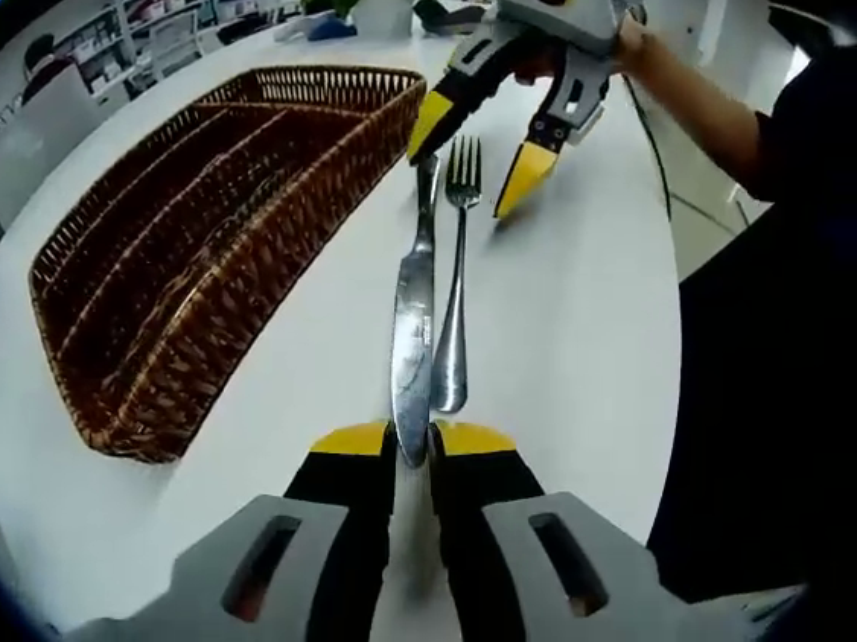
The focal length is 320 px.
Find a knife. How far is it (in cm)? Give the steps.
Location: (416, 277)
Edge pixels: (394, 309), (432, 310)
Size in the image = √((432 - 394)² + (310 - 309)²) = 38 px
Physical size ≈ 1.9 cm
Depth = focal length · physical size / size in the image = 320 · 1.9 / 38 = 16.0 cm
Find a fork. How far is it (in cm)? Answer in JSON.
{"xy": [463, 181], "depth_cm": 22.7}
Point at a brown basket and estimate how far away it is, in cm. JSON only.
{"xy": [172, 262], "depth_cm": 17.4}
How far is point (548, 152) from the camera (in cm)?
15.6
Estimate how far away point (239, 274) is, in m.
0.14
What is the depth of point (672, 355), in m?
0.14
